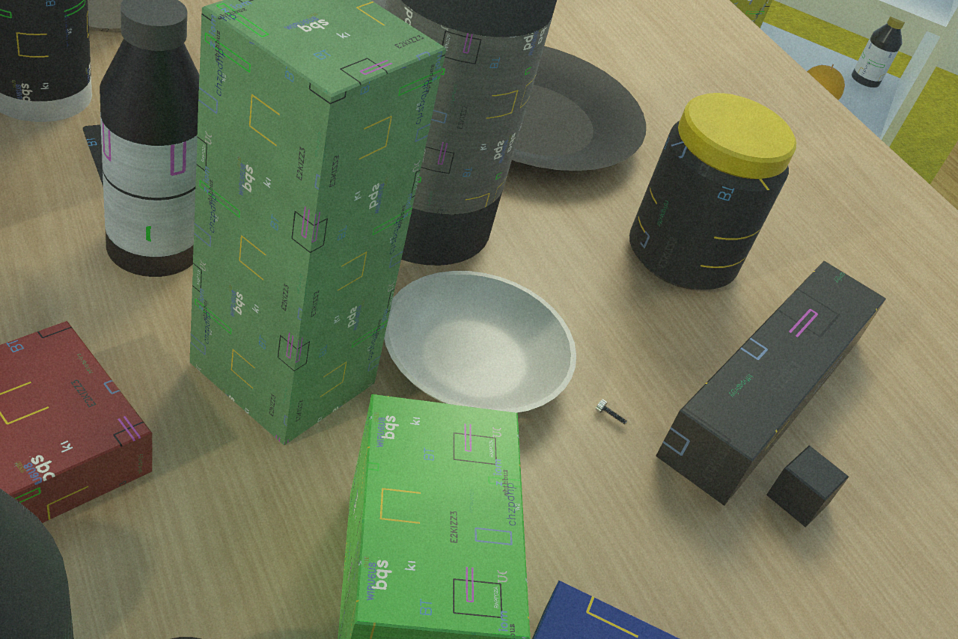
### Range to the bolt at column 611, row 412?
571 mm.

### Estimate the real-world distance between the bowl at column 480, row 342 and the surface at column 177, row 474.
182 mm.

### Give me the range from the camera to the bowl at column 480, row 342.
589 mm.

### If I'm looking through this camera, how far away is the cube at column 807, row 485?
536 mm.

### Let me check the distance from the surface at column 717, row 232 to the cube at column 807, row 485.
167 mm.

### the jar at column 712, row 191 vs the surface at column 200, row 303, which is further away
The jar at column 712, row 191.

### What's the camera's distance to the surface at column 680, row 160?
617 mm.

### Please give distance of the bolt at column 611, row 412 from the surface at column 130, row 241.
272 mm.

